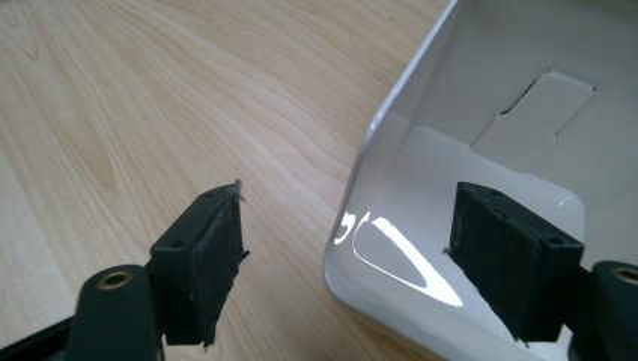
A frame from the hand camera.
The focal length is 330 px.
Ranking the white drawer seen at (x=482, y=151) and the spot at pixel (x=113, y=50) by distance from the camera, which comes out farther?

The spot at pixel (x=113, y=50) is further away.

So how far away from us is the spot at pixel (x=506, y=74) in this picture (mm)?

188 mm.

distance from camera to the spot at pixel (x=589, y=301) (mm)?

The spot at pixel (x=589, y=301) sits about 63 mm away.

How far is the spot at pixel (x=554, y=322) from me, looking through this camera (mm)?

It's about 70 mm away.

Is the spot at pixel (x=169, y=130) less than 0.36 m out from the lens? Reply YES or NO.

YES

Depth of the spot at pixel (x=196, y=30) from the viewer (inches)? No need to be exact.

I'd say 11 in.

